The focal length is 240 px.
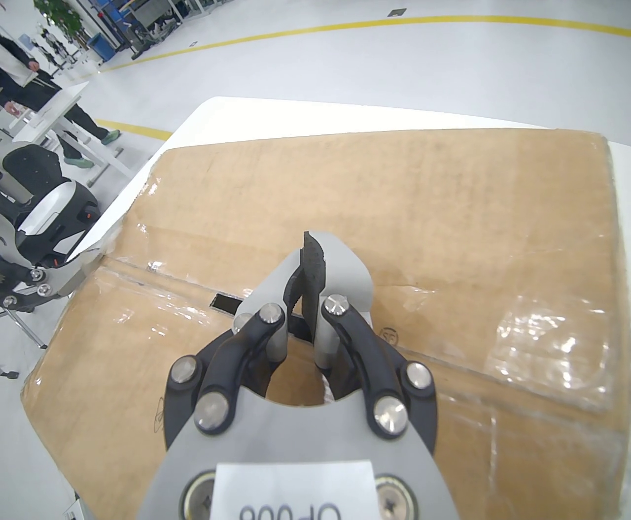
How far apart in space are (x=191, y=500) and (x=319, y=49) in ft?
7.724

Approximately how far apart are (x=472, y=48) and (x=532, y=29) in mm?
381

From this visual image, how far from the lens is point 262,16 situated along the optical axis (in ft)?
8.172

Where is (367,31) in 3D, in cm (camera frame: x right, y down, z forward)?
(45.4, -163.2, 165.3)

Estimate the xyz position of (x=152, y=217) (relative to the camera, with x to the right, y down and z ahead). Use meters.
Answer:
(-0.125, -0.027, 0.189)

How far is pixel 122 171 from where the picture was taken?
1729mm

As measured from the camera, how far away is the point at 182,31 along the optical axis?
337.6 cm

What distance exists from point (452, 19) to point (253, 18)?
2257mm

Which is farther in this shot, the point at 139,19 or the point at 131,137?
the point at 139,19

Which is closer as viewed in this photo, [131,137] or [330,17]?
[330,17]

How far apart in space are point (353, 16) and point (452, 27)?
86.6 centimetres

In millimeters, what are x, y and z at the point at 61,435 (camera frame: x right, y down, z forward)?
(-147, 111, 126)

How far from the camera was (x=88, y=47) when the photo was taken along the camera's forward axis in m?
3.730

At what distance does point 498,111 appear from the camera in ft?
3.371

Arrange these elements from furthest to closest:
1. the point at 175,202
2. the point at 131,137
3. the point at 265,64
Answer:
the point at 131,137 > the point at 265,64 > the point at 175,202

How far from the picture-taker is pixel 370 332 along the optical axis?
0.251 ft

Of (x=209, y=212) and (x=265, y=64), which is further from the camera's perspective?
(x=265, y=64)

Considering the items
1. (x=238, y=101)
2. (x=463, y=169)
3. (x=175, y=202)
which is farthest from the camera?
(x=238, y=101)

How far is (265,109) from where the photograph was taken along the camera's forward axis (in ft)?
1.651

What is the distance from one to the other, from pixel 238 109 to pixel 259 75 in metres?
1.755

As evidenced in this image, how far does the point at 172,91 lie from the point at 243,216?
306.9cm

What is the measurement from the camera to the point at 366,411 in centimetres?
5.8

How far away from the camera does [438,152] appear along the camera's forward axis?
12.1 centimetres
